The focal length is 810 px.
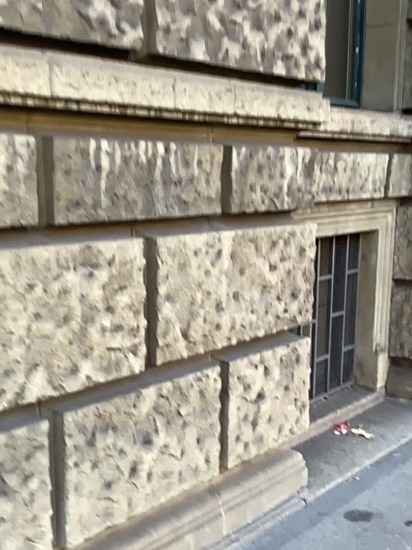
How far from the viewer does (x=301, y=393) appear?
139 inches

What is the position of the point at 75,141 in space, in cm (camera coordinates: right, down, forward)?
(-39, -39, 242)

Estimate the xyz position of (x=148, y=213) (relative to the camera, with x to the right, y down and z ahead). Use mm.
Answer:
(-192, -201, 2701)

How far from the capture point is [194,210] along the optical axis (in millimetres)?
2893

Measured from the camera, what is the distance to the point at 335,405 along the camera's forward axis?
4.72 meters

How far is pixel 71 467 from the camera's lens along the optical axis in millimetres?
2488

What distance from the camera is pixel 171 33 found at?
2.70m

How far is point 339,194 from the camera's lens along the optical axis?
409 centimetres

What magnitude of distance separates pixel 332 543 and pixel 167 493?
0.78 meters

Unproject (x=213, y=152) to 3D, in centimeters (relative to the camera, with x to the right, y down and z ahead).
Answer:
(3, -44, 298)

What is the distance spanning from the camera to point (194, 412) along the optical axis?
299 centimetres

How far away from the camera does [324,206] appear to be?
3.91 metres

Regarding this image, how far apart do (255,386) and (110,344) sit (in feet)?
2.94

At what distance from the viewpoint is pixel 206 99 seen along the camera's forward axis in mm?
2853
